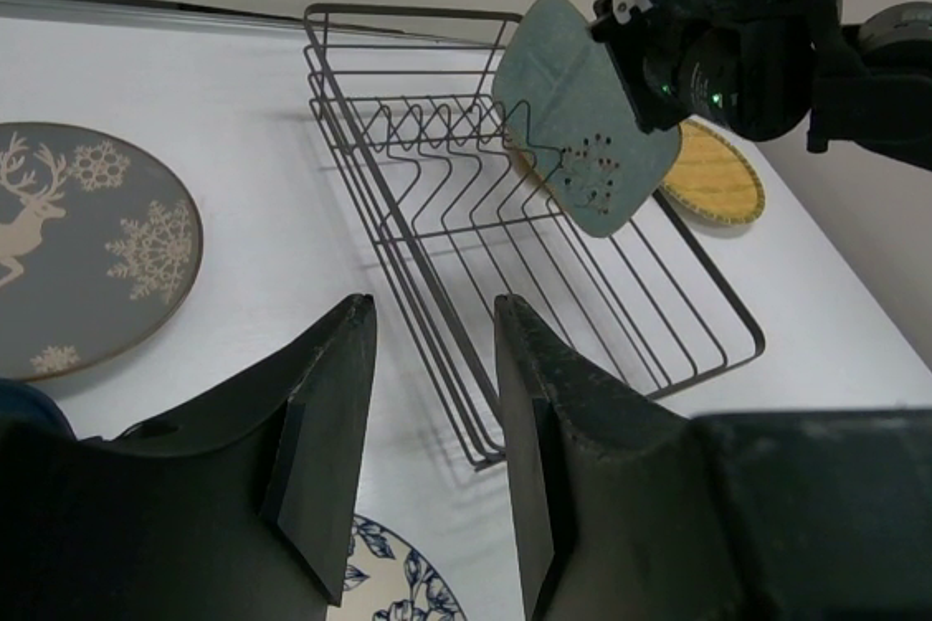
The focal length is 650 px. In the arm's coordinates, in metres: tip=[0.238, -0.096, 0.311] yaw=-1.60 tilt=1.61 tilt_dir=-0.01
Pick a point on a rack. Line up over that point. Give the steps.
Rack: pixel (465, 228)
Going straight down, the gripper lands at: (261, 595)
Error right in the image ≈ 0.124 m
Error up in the image ≈ 0.313 m
Image right, in the arm's axes = (cos(yaw), sin(yaw)) = (cos(-1.60), sin(-1.60)) = (-0.029, -1.000)
Image up, in the arm's axes = (-sin(yaw), cos(yaw)) = (1.000, -0.029)
Move = error right × image right + error up × image up = 0.124 × (-0.029, -1.000) + 0.313 × (1.000, -0.029) = (0.309, -0.133) m
Target = tip + move = (0.238, -0.096) + (0.309, -0.133) = (0.547, -0.229) m
Length of the move = √(0.309² + (-0.133)²) = 0.336 m
Lined up before the move (within 0.02 m)? 0.336 ≥ 0.02, so no
